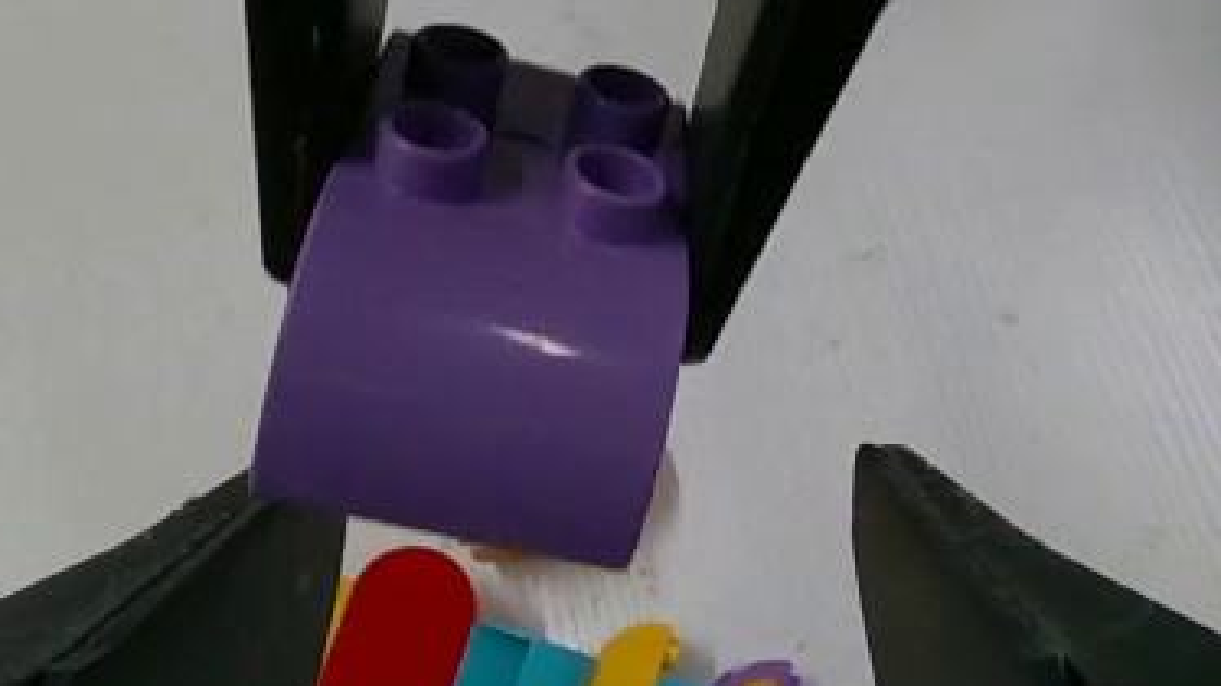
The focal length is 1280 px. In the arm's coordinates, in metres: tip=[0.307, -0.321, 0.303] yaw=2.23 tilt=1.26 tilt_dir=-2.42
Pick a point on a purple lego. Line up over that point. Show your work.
Purple lego: pixel (481, 331)
Where the gripper would land: (585, 471)
Offset right in the picture ≈ 0.003 m
Offset up in the picture ≈ -0.002 m
Picture right, in the arm's axes = (cos(yaw), sin(yaw)) = (cos(2.23), sin(2.23)) = (-0.612, 0.790)
Picture up, in the arm's axes = (-sin(yaw), cos(yaw)) = (-0.790, -0.612)
Move = offset right · picture right + offset up · picture up = 0.003 · (-0.612, 0.790) + (-0.002) · (-0.790, -0.612) = (0.000, 0.004) m
New position = tip + move = (0.307, -0.321) + (0.000, 0.004) = (0.307, -0.317) m
Distance to move = √(0.000² + 0.004²) = 0.004 m
Lined up before moving (within 0.02 m)? 0.004 < 0.02, so yes
